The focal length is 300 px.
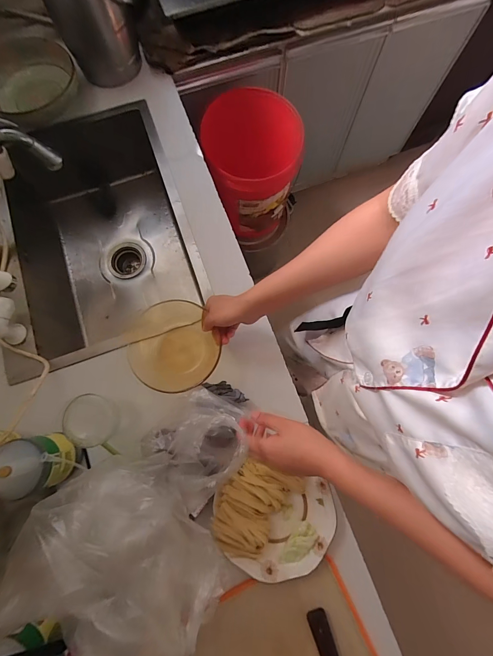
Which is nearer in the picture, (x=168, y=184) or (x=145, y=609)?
(x=145, y=609)

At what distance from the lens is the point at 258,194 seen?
2.811 ft

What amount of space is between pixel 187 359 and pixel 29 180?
2.197ft

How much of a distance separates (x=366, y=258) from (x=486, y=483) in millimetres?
269

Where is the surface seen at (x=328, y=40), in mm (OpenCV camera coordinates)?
(219, -774, 824)

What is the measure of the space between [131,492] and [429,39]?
1418 millimetres

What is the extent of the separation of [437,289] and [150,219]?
31.73 inches

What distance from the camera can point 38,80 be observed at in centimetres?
68.3

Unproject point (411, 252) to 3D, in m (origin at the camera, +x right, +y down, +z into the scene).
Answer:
(0.132, -0.060, 0.245)

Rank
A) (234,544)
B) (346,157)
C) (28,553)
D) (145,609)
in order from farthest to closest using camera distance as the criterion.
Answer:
(346,157) → (234,544) → (28,553) → (145,609)

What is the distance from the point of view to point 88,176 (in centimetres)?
83.8

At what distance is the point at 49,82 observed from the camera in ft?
2.300

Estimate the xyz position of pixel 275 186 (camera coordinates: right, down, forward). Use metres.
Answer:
(0.079, -0.398, 0.852)

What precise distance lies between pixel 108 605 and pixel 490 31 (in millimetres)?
1745

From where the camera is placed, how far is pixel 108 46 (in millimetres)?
670

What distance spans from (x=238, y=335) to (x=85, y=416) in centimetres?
29.5

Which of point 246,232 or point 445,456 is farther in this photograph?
point 246,232

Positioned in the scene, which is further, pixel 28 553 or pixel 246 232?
pixel 246 232

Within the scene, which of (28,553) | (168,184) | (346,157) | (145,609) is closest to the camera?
(145,609)

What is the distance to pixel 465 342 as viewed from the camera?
0.217 metres

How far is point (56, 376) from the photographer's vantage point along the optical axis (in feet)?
1.928

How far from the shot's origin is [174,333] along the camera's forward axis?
600mm

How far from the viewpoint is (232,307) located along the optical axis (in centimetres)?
47.3
